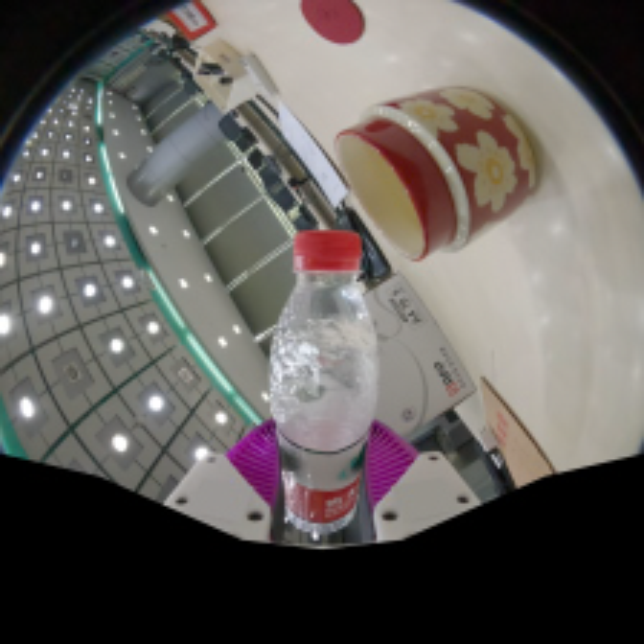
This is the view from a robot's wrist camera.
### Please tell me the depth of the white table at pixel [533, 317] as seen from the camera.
Roughly 6.3 in.

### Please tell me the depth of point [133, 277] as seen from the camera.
Roughly 105.0 in.

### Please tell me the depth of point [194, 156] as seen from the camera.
Roughly 134.1 in.

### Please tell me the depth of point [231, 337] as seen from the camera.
Roughly 177.1 in.

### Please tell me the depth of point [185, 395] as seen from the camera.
Roughly 102.0 in.

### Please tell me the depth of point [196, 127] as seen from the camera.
Roughly 116.8 in.

